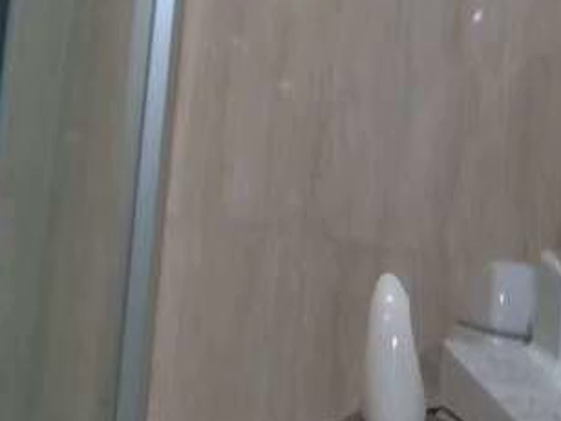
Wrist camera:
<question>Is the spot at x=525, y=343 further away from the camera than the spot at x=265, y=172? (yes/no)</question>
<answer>no</answer>
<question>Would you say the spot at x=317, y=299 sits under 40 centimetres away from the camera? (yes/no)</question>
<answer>no</answer>
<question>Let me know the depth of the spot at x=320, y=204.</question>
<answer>approx. 79.4 centimetres</answer>
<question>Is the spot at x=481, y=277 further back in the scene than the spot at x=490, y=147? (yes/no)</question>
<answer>no</answer>
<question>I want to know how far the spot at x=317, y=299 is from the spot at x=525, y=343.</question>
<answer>approx. 29.0 centimetres</answer>
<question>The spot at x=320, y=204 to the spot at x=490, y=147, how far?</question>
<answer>approx. 24.5 centimetres</answer>
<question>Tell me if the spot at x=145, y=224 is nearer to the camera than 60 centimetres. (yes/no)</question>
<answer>no</answer>
